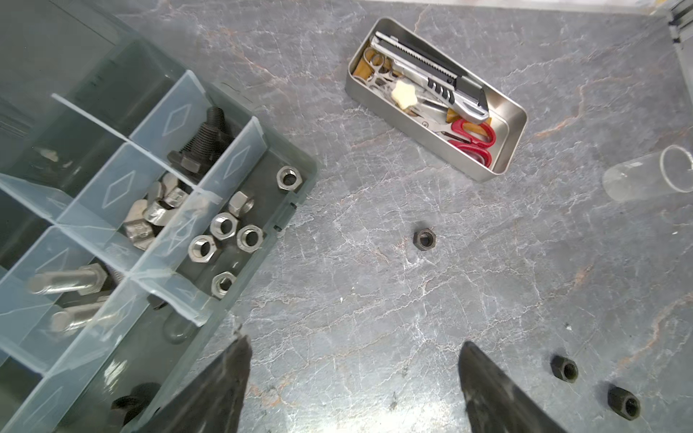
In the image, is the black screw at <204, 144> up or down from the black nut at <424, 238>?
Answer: Up
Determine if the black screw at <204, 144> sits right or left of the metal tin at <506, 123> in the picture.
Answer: Left
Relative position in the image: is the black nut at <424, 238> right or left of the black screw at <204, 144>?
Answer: Right
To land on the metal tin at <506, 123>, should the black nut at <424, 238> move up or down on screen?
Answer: Up
